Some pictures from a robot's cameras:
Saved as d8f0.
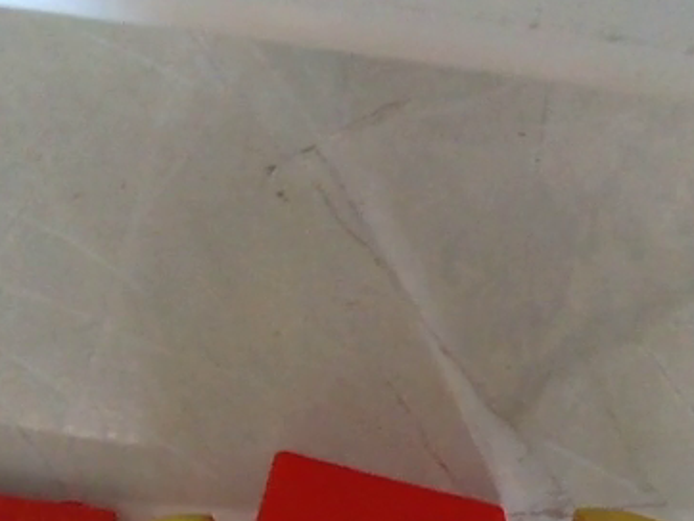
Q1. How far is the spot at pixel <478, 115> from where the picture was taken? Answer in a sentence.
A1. The spot at pixel <478, 115> has a depth from the camera of 8.3 cm.

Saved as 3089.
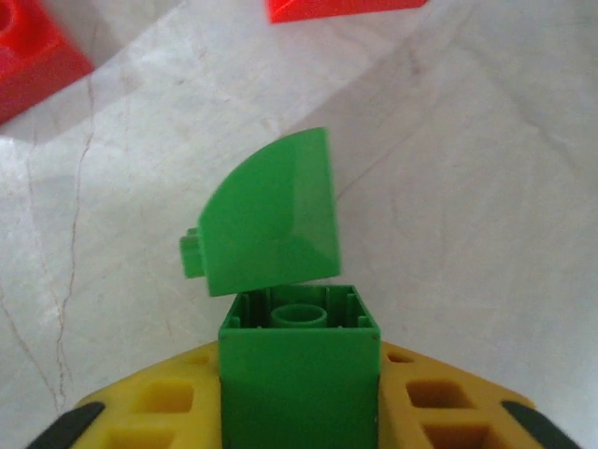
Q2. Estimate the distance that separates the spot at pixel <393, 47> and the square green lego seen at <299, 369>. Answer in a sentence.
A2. The spot at pixel <393, 47> and the square green lego seen at <299, 369> are 9.4 cm apart.

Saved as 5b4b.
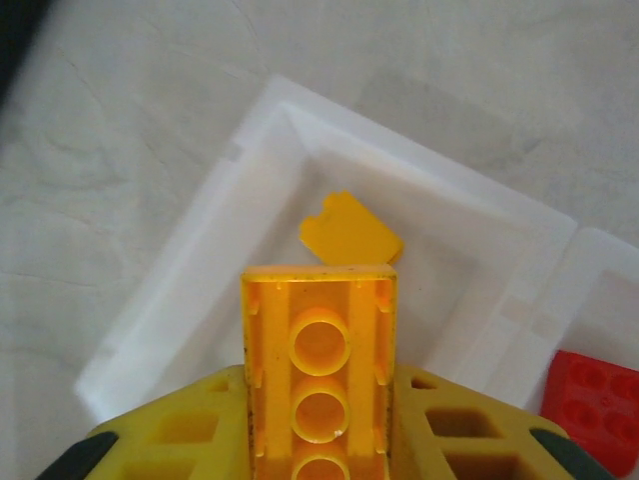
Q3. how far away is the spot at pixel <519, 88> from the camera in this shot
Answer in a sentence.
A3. The camera sees the spot at pixel <519, 88> at a depth of 21.2 cm.

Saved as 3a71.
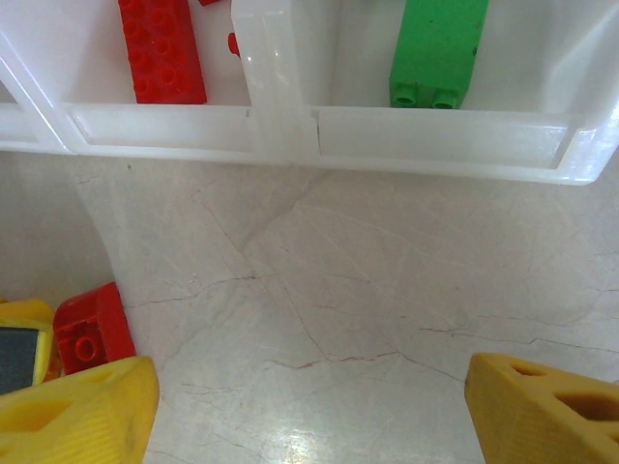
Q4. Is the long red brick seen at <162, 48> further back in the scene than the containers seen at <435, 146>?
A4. Yes

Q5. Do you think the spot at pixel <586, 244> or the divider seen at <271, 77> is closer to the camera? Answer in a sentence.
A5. Looking at the spot at pixel <586, 244> and the divider seen at <271, 77>, the camera sits closer to the divider seen at <271, 77>.

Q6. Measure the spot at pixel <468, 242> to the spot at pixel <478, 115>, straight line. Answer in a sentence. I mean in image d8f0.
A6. The distance from the spot at pixel <468, 242> to the spot at pixel <478, 115> is 1.5 cm.

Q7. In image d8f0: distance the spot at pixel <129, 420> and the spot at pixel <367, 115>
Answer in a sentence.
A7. The Euclidean distance from the spot at pixel <129, 420> to the spot at pixel <367, 115> measures 5.0 cm.

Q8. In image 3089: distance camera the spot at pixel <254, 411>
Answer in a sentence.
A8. From where the picture was taken, the spot at pixel <254, 411> is about 6.7 cm away.

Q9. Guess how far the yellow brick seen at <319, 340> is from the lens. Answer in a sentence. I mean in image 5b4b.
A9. Seen from the camera, the yellow brick seen at <319, 340> lies at a depth of 7.5 cm.

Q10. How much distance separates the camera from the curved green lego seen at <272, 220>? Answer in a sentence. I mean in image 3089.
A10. The estimated depth of the curved green lego seen at <272, 220> from the camera is 7.4 cm.

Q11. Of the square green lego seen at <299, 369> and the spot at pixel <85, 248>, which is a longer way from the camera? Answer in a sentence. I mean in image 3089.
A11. Given the square green lego seen at <299, 369> and the spot at pixel <85, 248>, the farther one from the lens is the spot at pixel <85, 248>.

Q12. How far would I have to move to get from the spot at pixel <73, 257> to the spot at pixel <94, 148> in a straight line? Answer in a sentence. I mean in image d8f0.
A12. From the spot at pixel <73, 257> to the spot at pixel <94, 148> it is 1.4 cm.

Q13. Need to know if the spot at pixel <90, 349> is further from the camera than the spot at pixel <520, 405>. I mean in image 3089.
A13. Yes

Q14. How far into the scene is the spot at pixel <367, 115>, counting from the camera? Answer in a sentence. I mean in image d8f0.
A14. The camera sees the spot at pixel <367, 115> at a depth of 8.4 cm.

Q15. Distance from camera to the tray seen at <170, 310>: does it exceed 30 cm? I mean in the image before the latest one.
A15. No

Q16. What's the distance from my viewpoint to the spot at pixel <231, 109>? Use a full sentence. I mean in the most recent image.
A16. The distance between the camera and the spot at pixel <231, 109> comes out to 16.1 cm.

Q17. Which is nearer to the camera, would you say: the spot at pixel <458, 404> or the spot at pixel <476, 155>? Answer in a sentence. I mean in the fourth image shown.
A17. Of the two, the spot at pixel <458, 404> and the spot at pixel <476, 155>, the one nearest the camera is the spot at pixel <476, 155>.

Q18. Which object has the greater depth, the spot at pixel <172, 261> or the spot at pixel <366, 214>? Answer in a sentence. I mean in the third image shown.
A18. From the camera's viewpoint, the farther of the spot at pixel <172, 261> and the spot at pixel <366, 214> is the spot at pixel <366, 214>.

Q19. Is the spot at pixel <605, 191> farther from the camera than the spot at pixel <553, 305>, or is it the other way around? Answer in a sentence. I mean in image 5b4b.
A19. For the spot at pixel <605, 191> versus the spot at pixel <553, 305>, the deeper object is the spot at pixel <605, 191>.

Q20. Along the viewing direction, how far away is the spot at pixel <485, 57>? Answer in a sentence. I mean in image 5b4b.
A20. The depth at the spot at pixel <485, 57> is 21.9 cm.

